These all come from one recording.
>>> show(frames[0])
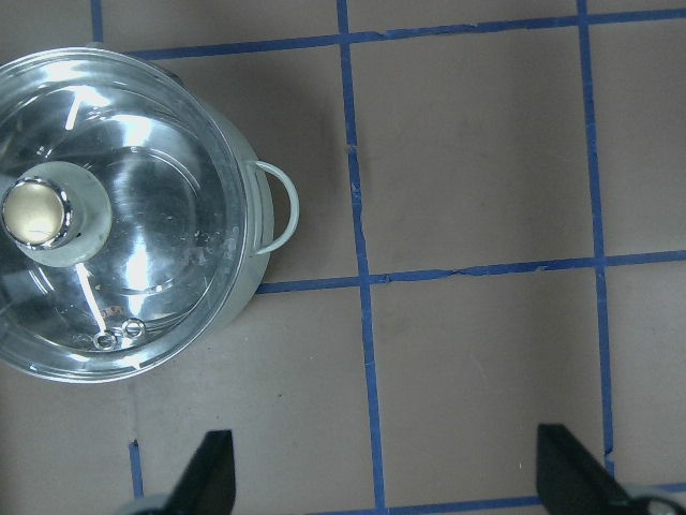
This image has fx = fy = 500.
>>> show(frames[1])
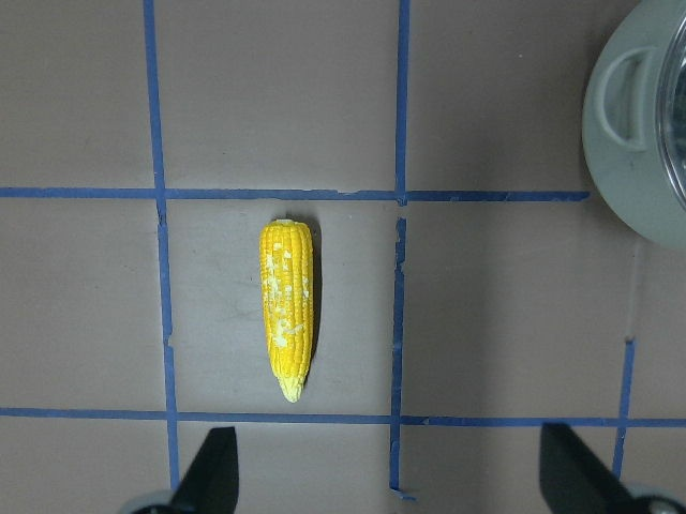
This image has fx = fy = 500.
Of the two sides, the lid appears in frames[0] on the left.
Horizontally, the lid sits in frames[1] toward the right.
